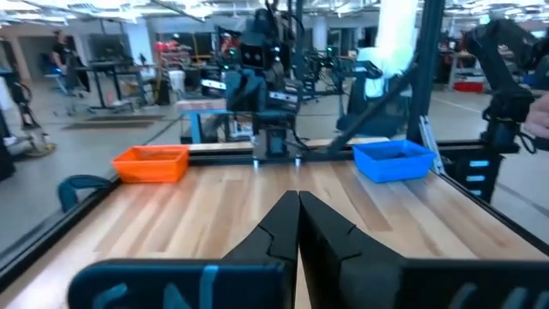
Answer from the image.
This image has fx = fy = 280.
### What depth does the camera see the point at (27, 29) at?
4.01 metres.

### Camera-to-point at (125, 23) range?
4.30 metres.

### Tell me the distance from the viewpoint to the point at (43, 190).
2.42 metres.

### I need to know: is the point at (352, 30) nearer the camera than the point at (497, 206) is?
No.

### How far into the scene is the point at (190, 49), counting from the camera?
4.38 metres.

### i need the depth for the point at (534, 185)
2.32 metres.

